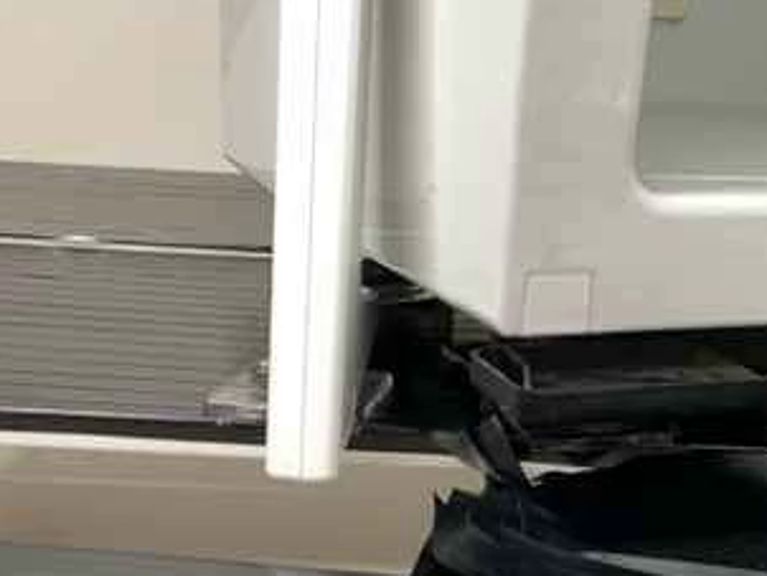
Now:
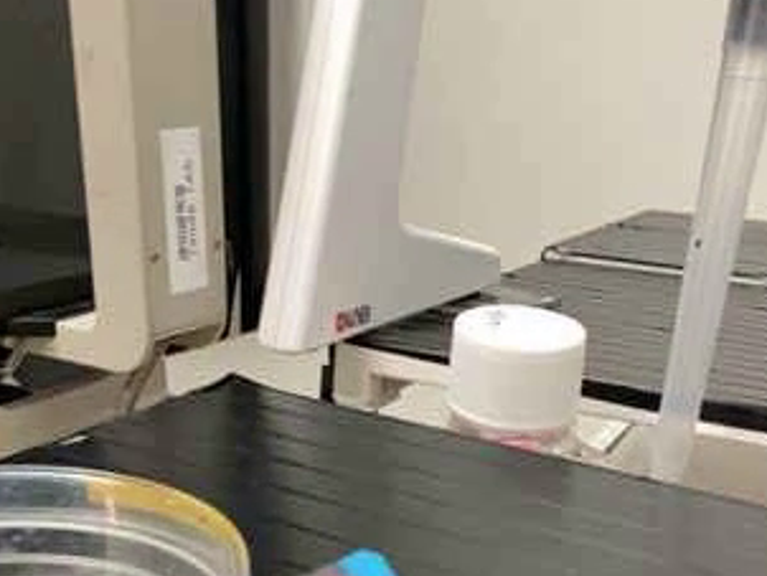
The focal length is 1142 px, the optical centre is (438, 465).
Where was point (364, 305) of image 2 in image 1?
out of view
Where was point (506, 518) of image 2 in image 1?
out of view
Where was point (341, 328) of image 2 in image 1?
out of view
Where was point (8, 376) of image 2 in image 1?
out of view
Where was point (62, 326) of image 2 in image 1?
out of view
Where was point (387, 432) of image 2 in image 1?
out of view
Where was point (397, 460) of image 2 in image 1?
out of view
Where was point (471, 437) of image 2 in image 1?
out of view
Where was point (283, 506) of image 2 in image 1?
out of view
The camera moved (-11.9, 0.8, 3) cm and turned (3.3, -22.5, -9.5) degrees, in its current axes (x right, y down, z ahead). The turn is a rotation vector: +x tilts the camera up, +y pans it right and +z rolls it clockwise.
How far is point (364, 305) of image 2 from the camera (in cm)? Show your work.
Match in image 1: out of view, so can't triangulate
Depth by eye ≈ 50.4 cm
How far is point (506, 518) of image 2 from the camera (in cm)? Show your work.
Match in image 1: out of view, so can't triangulate
Depth by eye ≈ 27.7 cm
